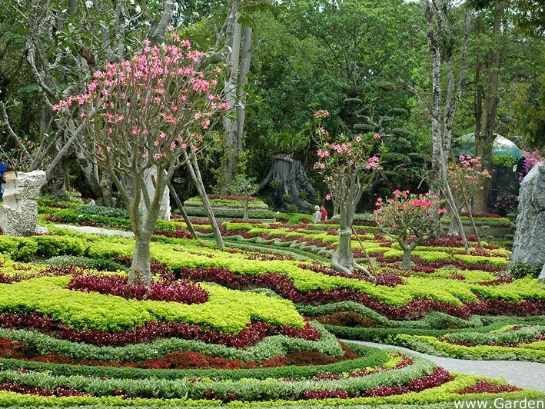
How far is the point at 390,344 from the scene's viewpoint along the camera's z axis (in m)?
11.0

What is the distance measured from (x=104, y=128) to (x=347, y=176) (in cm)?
716

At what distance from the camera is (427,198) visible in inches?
749

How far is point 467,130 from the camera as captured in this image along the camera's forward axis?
1740 inches

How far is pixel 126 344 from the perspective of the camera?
8312 mm

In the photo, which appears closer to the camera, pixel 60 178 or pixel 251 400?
pixel 251 400

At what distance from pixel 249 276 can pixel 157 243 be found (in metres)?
4.46

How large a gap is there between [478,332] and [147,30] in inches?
447

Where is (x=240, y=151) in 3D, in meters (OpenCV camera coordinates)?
(-1.73, -2.88, 38.50)

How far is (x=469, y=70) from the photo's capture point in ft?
118

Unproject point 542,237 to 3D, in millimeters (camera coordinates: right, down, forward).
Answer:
(6520, 808, 17004)

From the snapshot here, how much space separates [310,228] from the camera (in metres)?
29.6

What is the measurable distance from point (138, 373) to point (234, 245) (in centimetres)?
1517

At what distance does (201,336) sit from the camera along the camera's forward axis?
347 inches

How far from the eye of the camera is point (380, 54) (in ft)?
159

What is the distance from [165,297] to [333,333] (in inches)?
120

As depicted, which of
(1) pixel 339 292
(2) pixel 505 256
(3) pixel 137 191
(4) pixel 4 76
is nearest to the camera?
(3) pixel 137 191

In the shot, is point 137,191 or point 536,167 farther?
point 536,167

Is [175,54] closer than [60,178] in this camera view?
Yes

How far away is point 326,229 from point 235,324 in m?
20.8

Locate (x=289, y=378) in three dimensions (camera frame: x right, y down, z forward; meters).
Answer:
(0.19, 1.95, 7.90)

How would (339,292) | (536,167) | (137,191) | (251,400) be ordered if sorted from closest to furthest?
(251,400) < (137,191) < (339,292) < (536,167)

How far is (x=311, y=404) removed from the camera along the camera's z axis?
708cm
